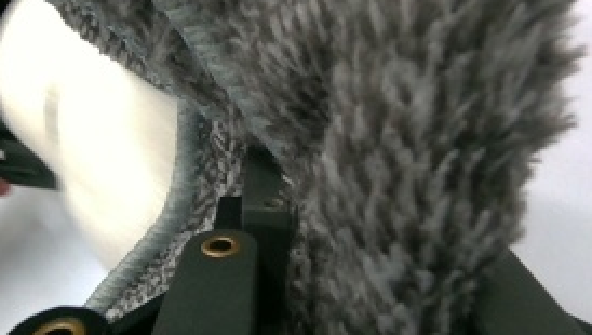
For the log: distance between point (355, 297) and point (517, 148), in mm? Roughly 30mm.
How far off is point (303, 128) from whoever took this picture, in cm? Roughly 8.1cm.
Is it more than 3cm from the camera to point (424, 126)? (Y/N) Y.
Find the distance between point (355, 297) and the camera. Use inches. Roughly 2.8in.
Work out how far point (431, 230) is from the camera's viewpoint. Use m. Roughly 0.063m.
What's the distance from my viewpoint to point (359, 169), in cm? Roughly 6.6cm.
